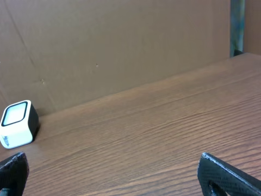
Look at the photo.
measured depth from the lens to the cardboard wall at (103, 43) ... 56.6 centimeters
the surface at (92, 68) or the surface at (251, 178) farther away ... the surface at (92, 68)
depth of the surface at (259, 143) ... 31.5 centimeters
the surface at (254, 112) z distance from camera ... 38.9 centimeters
